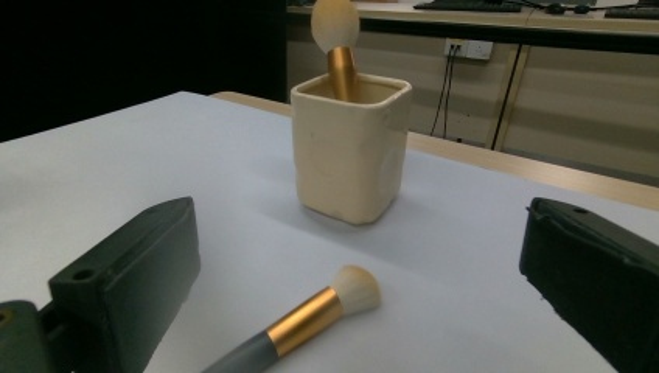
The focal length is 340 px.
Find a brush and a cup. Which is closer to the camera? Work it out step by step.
Brush: at (350, 296), depth ≈ 20.6 cm
Cup: at (348, 134), depth ≈ 24.3 cm
Compare the depths: 20.6 < 24.3
Closer to the camera: brush
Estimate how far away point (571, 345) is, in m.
0.196
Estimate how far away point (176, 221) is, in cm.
7.1
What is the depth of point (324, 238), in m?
0.279
